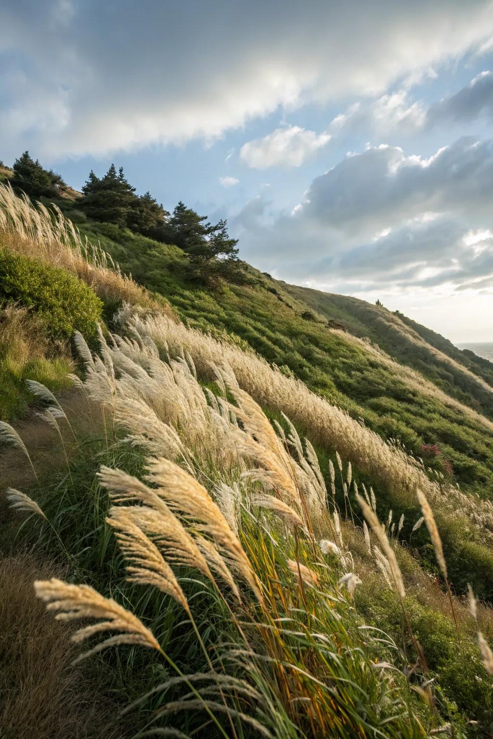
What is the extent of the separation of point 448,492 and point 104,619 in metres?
6.29

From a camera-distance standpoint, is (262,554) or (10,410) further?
(10,410)

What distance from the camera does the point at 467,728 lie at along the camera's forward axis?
173cm

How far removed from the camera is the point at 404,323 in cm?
5094

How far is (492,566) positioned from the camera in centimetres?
456

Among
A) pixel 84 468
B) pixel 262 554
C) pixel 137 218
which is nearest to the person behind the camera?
pixel 262 554

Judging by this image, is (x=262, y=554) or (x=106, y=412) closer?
(x=262, y=554)

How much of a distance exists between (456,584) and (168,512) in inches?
191

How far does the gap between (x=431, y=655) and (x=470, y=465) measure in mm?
9793

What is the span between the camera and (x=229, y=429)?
2674 mm

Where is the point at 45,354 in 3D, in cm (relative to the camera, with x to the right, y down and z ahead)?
(-375, -27, 666)

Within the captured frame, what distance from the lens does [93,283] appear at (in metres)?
10.1

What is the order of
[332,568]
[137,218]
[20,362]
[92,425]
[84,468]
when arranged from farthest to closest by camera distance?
[137,218] → [20,362] → [92,425] → [84,468] → [332,568]

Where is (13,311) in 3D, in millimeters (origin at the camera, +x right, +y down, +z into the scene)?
(-4164, -1046, 6395)

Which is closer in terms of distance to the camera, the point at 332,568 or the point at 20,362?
the point at 332,568

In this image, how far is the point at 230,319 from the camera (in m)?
17.7

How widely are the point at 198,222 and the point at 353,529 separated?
29.9 m

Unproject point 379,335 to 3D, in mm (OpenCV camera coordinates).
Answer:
(15838, -4110, 42688)

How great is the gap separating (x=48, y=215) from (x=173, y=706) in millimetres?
10719

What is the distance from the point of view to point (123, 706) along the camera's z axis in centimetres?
174

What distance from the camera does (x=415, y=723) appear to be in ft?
4.44

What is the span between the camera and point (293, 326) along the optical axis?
20688 millimetres

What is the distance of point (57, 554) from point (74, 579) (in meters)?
0.41
